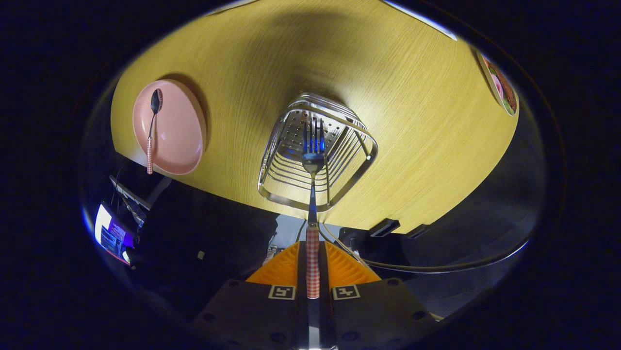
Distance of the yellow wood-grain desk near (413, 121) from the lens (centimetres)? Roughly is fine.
about 17 cm
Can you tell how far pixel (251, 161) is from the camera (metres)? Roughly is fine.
about 0.24 m
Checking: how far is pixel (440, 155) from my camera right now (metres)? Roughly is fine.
about 0.21 m
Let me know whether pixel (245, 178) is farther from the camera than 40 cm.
no
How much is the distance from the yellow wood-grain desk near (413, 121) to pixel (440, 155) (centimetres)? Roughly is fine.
about 10 cm
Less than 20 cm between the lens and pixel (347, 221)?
no
